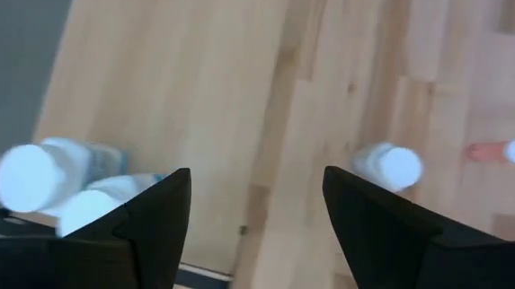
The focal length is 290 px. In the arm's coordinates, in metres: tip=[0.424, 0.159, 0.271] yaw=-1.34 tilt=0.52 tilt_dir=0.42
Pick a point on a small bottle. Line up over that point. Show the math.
Small bottle: at (490, 151)
Spot straight below the gripper: (261, 178)
Error right in the picture ≈ 0.265 m
Error up in the picture ≈ 0.031 m
Picture right, in the arm's axes = (cos(yaw), sin(yaw)) = (cos(-1.34), sin(-1.34)) = (0.229, -0.973)
Picture up, in the arm's axes = (-sin(yaw), cos(yaw)) = (0.973, 0.229)
Move = error right × picture right + error up × picture up = 0.265 × (0.229, -0.973) + 0.031 × (0.973, 0.229) = (0.091, -0.251) m
New position = tip + move = (0.424, 0.159) + (0.091, -0.251) = (0.515, -0.092) m
Length of the move = √(0.091² + (-0.251)²) = 0.267 m
Lined up before moving (within 0.02 m)? 0.267 ≥ 0.02, so no
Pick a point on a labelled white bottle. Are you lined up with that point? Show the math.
Labelled white bottle: at (108, 193)
Spot straight below the gripper: (261, 178)
Error right in the picture ≈ -0.086 m
Error up in the picture ≈ -0.008 m
Picture right, in the arm's axes = (cos(yaw), sin(yaw)) = (cos(-1.34), sin(-1.34)) = (0.229, -0.973)
Picture up, in the arm's axes = (-sin(yaw), cos(yaw)) = (0.973, 0.229)
Move = error right × picture right + error up × picture up = -0.086 × (0.229, -0.973) + (-0.008) × (0.973, 0.229) = (-0.027, 0.082) m
New position = tip + move = (0.424, 0.159) + (-0.027, 0.082) = (0.397, 0.241) m
Length of the move = √((-0.027)² + 0.082²) = 0.086 m
Lined up (within 0.02 m)? 0.086 ≥ 0.02, so no
